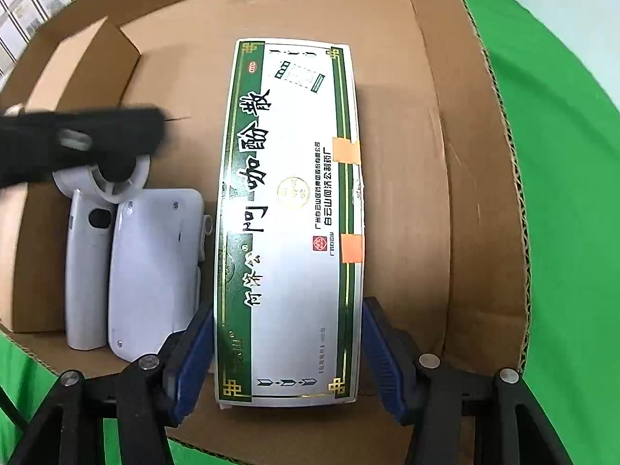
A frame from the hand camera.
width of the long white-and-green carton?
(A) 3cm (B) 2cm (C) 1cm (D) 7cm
(D) 7cm

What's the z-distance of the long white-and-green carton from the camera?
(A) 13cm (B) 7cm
(A) 13cm

